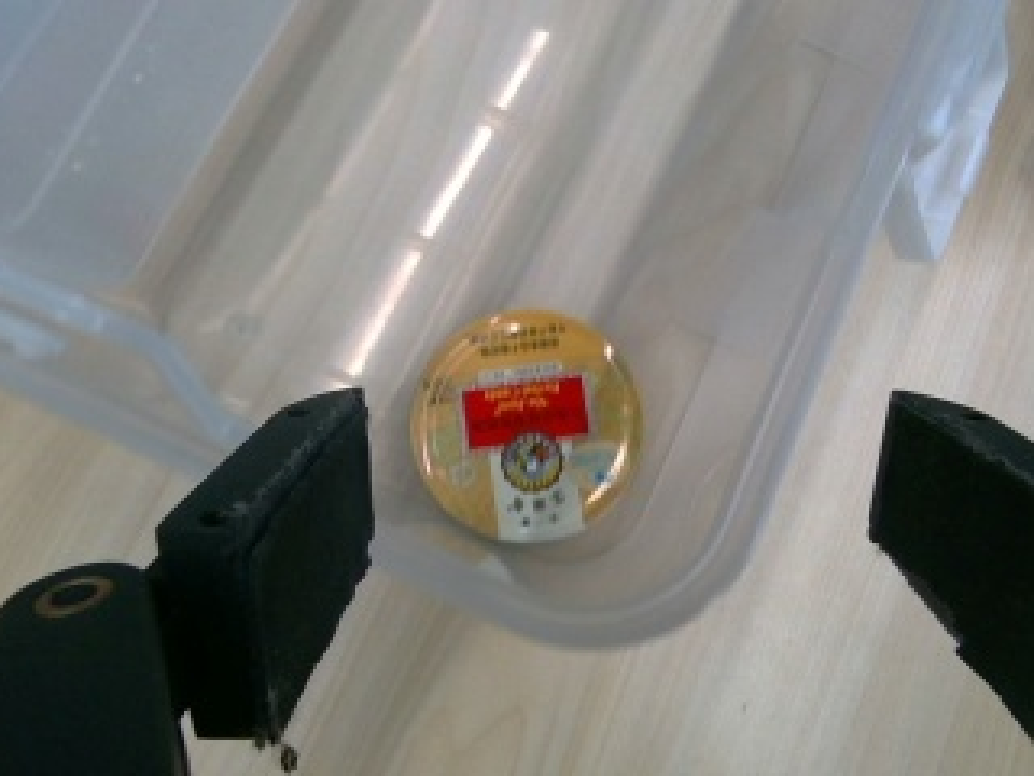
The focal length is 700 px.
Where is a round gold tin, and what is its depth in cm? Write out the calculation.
Position in the image: (525, 428)
Endpoints: (411, 426), (641, 426)
Apparent size = 641 - 411 = 230 px
Real size ~ 6.9 cm
Distance = focal length * real size / apparent size = 700 * 6.9 / 230 = 21.0 cm
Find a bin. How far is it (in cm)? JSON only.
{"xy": [848, 244], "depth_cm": 25.2}
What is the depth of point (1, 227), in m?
0.244
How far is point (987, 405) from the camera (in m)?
0.244
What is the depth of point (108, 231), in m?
0.245
